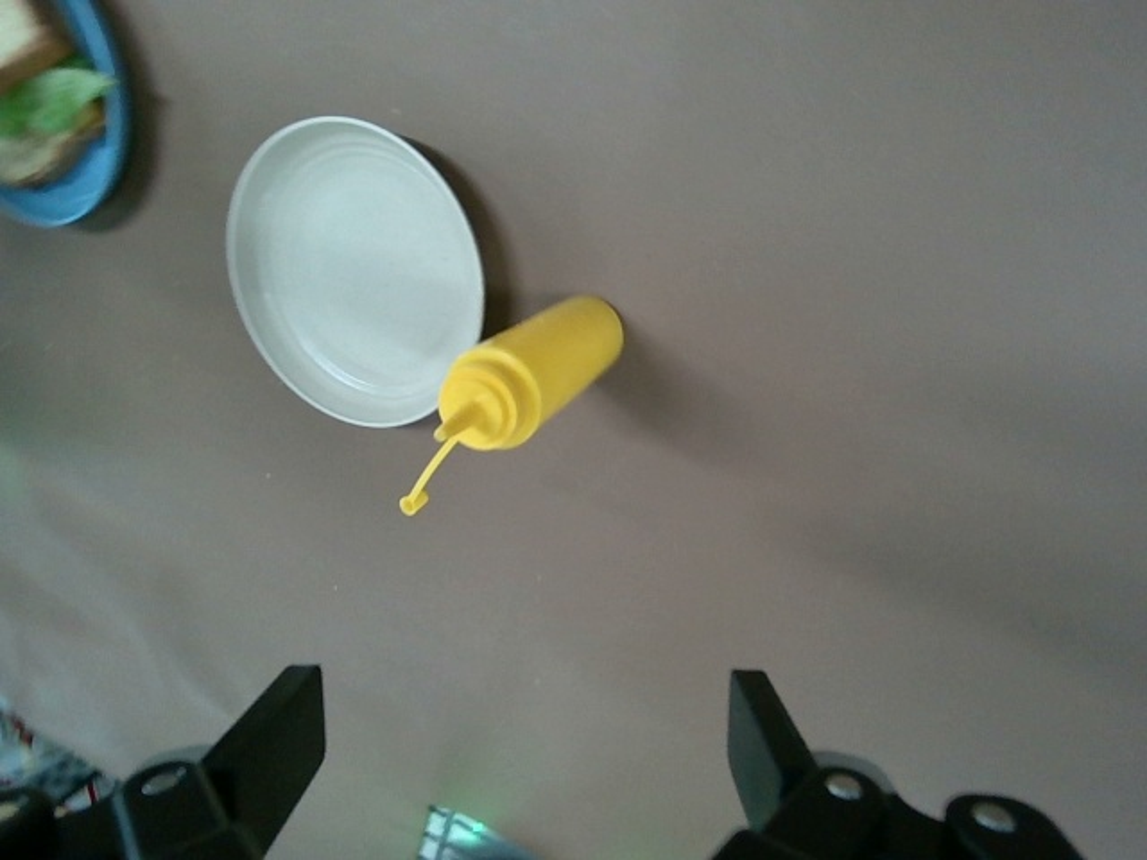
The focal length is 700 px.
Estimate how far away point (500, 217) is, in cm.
42.3
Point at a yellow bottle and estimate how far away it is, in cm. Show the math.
Pixel: (508, 384)
Opposite edges: (470, 351), (526, 438)
Size in the image = sqrt((526 - 470)**2 + (438 - 351)**2) = 103 px
Real size ~ 4.6 cm
Depth = focal length * real size / size in the image = 700 * 4.6 / 103 = 31.3 cm
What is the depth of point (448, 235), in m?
0.432
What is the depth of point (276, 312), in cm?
49.7
